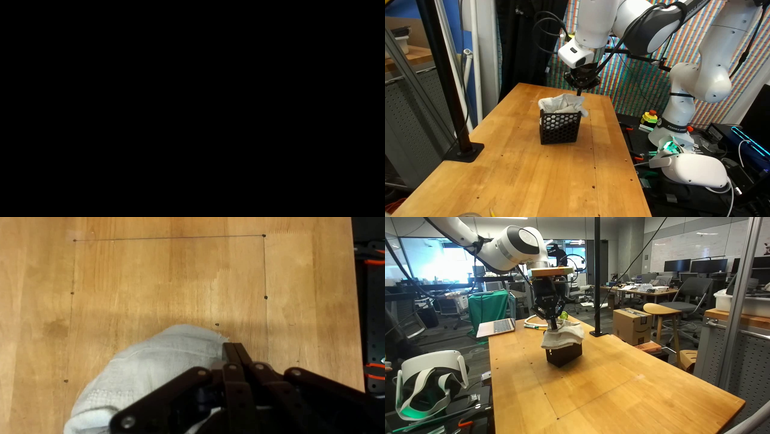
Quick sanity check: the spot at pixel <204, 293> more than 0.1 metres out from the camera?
yes

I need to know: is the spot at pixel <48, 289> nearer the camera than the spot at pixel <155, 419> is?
no

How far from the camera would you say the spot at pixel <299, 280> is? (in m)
That's 0.348 metres.

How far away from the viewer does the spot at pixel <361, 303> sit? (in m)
Close to 0.453 metres.

